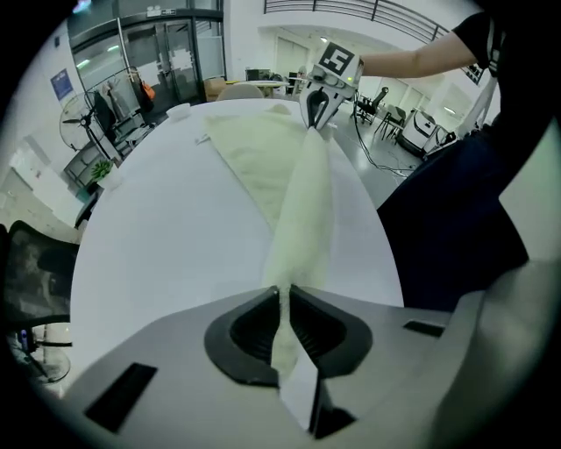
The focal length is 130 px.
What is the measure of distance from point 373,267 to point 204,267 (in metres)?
0.233

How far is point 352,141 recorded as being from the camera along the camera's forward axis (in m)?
1.935

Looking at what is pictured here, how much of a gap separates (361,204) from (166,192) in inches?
14.44

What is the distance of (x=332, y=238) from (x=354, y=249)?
0.123ft

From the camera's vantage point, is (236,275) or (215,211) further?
(215,211)

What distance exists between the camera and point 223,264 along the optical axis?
15.2 cm

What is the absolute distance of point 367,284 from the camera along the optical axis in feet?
0.499

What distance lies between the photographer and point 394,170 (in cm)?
167.7

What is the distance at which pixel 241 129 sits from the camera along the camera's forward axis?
308mm

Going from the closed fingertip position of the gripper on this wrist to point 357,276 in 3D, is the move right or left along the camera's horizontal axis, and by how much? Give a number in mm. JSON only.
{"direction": "right", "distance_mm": 95}

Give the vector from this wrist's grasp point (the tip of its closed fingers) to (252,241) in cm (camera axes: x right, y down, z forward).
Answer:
(-4.6, -2.9, 6.0)

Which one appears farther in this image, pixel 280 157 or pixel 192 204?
pixel 280 157

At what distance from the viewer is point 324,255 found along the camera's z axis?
0.167 meters

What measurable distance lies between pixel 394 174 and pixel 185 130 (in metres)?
2.499

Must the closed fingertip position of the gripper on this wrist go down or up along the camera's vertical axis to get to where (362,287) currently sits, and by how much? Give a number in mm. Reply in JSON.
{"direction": "down", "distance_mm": 33}

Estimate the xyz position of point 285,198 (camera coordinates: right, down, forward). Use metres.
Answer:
(0.007, -0.037, 0.198)

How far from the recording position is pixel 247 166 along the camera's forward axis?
239mm

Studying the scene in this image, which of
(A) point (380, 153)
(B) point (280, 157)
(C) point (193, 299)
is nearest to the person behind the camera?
(C) point (193, 299)

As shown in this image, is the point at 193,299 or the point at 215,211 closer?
the point at 193,299

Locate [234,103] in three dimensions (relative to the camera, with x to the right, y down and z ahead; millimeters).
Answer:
(-209, -537, 453)

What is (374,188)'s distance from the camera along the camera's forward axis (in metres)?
1.424

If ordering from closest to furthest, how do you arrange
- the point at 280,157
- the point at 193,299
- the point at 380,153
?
the point at 193,299
the point at 280,157
the point at 380,153

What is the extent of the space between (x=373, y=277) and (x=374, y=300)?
3.2 centimetres

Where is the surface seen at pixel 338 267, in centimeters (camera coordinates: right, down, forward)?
(7.7, 5.9, 16.2)

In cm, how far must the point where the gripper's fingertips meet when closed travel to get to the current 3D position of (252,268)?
6.1

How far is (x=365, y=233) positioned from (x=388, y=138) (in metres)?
3.944

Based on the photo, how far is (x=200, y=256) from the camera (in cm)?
15.4
